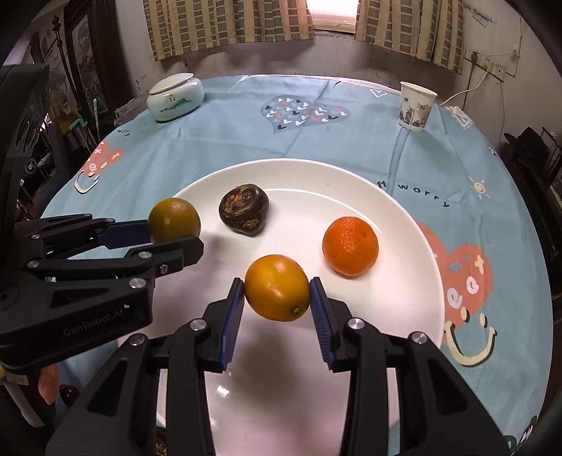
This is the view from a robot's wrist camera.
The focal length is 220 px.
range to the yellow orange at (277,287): 105 millimeters
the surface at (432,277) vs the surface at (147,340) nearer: the surface at (147,340)
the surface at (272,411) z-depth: 109 millimeters
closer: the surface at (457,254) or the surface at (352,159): the surface at (457,254)
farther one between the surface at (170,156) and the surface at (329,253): the surface at (170,156)
